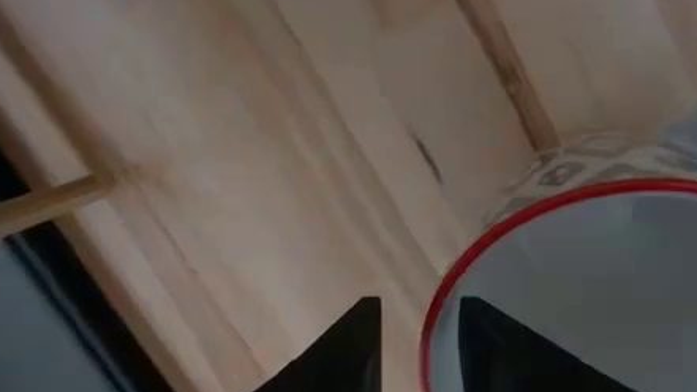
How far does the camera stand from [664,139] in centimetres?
16.7

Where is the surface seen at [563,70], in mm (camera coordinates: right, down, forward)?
(74, -43, 174)

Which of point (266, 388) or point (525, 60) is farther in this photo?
point (525, 60)

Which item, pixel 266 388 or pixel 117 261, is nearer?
pixel 266 388

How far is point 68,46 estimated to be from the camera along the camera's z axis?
0.247 metres

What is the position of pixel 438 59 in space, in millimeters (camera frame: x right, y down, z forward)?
(33, -49, 188)

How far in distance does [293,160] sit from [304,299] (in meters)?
0.067

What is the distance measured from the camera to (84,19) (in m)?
0.240

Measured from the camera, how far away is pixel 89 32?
0.241 meters

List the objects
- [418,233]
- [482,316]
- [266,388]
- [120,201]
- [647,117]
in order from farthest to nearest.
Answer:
1. [120,201]
2. [418,233]
3. [647,117]
4. [482,316]
5. [266,388]

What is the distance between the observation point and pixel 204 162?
9.51 inches

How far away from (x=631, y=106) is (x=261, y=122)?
144 mm

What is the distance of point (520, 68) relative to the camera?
0.178 metres

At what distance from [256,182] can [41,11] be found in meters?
0.125

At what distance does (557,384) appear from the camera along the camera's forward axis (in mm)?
64

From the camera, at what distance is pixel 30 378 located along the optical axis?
1.057 feet

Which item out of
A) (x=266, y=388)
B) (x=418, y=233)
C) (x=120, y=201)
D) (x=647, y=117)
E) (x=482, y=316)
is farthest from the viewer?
(x=120, y=201)

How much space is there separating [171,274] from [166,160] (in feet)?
0.205

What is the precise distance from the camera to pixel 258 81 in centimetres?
21.8

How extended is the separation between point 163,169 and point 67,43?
0.230ft

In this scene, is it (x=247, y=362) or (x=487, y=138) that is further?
(x=247, y=362)

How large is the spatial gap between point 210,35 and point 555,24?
135mm

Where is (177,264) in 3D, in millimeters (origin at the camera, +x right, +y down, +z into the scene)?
(-88, 36, 268)
